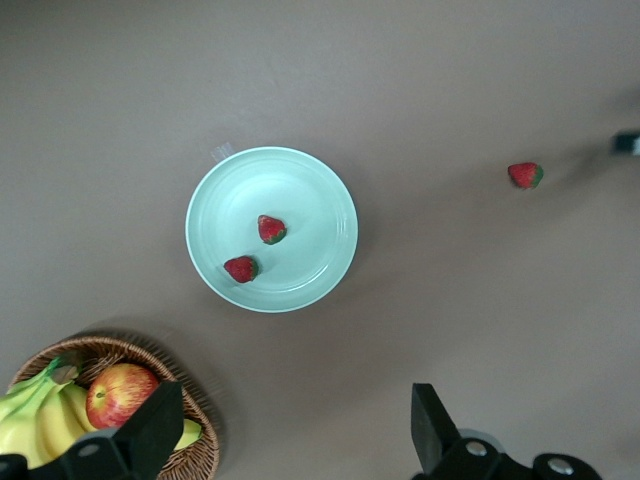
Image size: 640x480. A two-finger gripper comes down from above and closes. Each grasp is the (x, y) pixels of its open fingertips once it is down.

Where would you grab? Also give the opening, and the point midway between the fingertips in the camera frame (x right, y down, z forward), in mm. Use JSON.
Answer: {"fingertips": [[517, 195], [526, 154]], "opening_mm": 51, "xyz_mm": [250, -87, 483]}

